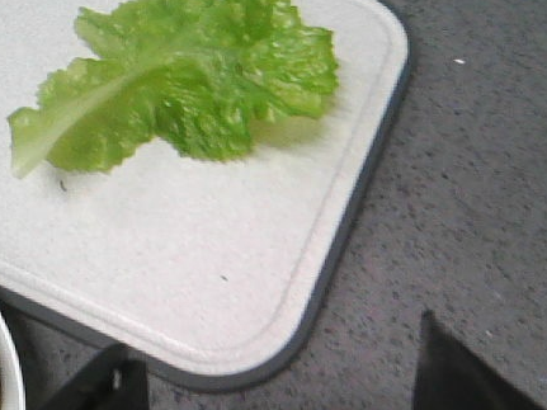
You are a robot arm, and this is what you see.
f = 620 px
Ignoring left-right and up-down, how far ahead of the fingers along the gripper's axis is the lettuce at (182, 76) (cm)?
20.2 cm
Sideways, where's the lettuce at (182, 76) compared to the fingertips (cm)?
left 4.5 cm
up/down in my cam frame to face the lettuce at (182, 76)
up
